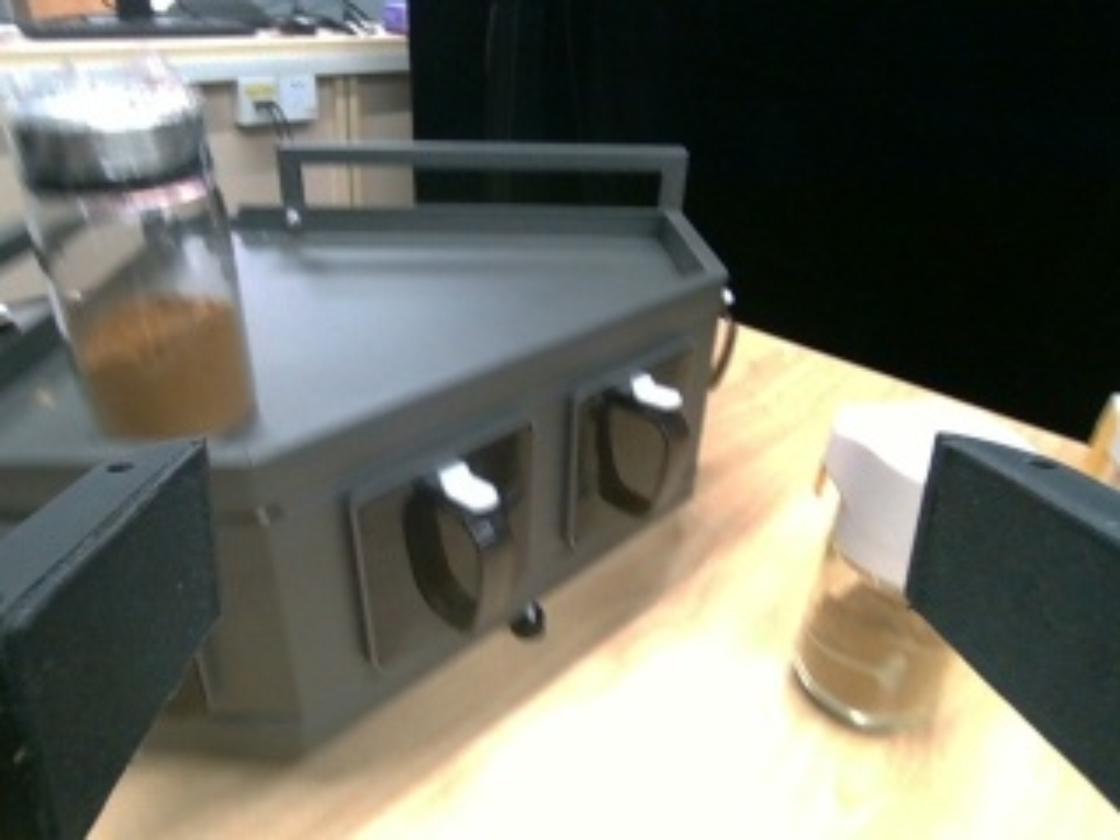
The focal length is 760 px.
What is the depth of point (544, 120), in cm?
156.8
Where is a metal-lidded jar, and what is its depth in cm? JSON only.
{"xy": [134, 246], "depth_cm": 18.5}
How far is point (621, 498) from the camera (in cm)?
29.9
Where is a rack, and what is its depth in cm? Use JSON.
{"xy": [439, 295], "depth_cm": 33.4}
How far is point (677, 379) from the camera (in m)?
0.301
